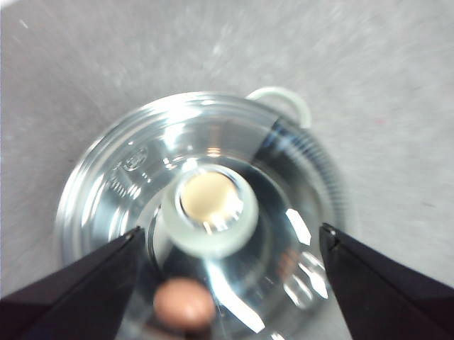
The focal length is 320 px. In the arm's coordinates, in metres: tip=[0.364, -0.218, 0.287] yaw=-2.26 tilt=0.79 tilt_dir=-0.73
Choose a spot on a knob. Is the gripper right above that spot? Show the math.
Knob: pixel (211, 211)
Where the gripper would land: (225, 287)
Offset right in the picture ≈ -0.012 m
Offset up in the picture ≈ 0.034 m
Picture right, in the arm's axes = (cos(yaw), sin(yaw)) = (cos(-2.26), sin(-2.26)) = (-0.636, -0.772)
Picture up, in the arm's axes = (-sin(yaw), cos(yaw)) = (0.772, -0.636)
Move = offset right · picture right + offset up · picture up = -0.012 · (-0.636, -0.772) + 0.034 · (0.772, -0.636) = (0.034, -0.012) m
Goal = tip + move = (0.364, -0.218) + (0.034, -0.012) = (0.398, -0.230) m
Distance to move = √(0.034² + (-0.012)²) = 0.036 m
Lined up (within 0.02 m)? 0.036 ≥ 0.02, so no
